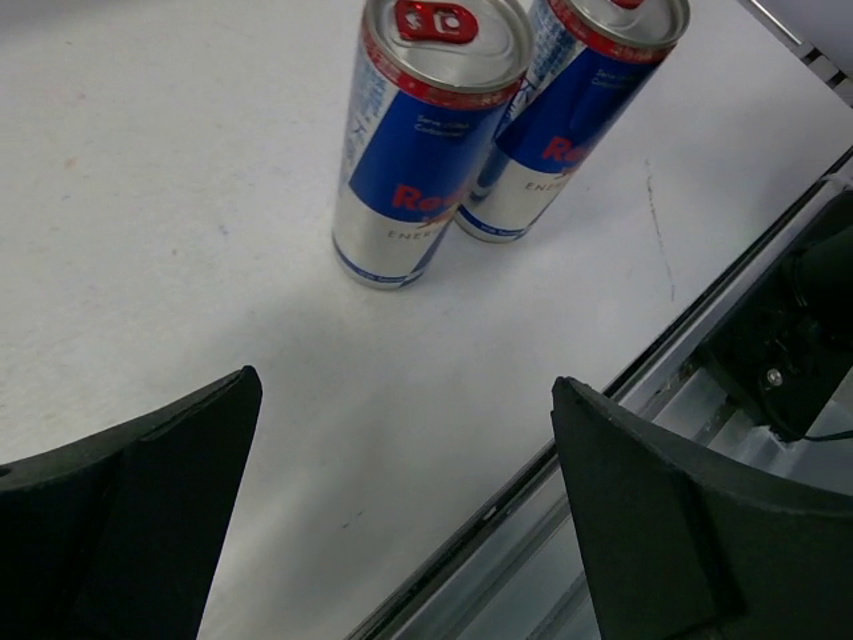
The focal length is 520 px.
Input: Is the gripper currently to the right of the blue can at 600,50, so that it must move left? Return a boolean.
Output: False
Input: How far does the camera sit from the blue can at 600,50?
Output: 17.2 cm.
